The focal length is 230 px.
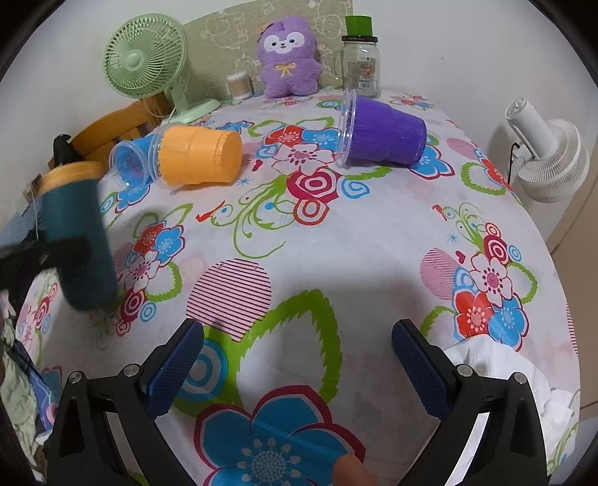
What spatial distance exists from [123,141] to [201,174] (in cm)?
15.5

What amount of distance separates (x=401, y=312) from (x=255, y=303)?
0.085 metres

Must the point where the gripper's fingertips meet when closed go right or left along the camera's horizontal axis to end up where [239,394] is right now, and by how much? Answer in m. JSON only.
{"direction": "left", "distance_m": 0.031}

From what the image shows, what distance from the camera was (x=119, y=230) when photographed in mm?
208

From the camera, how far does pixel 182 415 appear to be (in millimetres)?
94

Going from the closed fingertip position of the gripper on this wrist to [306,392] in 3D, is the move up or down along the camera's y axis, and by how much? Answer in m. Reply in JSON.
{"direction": "down", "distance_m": 0.031}

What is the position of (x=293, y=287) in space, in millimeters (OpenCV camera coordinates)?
(-2, 19, 138)

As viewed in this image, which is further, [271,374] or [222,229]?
[222,229]

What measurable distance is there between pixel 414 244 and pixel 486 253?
0.207 feet

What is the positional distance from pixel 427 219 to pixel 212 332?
6.74 inches

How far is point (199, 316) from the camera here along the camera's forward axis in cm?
13.3

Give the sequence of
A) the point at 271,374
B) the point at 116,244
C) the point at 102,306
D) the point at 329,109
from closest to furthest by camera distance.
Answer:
1. the point at 271,374
2. the point at 102,306
3. the point at 116,244
4. the point at 329,109

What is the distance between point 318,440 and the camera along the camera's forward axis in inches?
3.28

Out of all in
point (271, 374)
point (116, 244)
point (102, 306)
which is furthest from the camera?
point (116, 244)

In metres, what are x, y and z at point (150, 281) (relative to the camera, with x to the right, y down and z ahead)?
(-0.117, 0.021, 0.156)

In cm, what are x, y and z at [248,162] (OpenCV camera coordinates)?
(-5.4, -10.4, 24.0)

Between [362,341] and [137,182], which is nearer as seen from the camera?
[362,341]

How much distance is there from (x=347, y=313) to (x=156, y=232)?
18.6 centimetres

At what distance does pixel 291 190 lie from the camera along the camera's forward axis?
19.6cm

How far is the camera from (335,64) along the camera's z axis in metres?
0.419

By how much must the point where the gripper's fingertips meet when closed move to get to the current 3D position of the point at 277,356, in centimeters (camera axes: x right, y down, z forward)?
(-1.1, 1.6, -1.6)

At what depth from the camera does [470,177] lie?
185 mm

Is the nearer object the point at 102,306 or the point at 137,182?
the point at 102,306

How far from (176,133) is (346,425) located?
0.264 meters

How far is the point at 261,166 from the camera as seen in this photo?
0.752 ft

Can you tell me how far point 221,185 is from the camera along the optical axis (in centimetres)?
21.9

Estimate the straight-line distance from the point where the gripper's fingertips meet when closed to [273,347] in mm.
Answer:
23
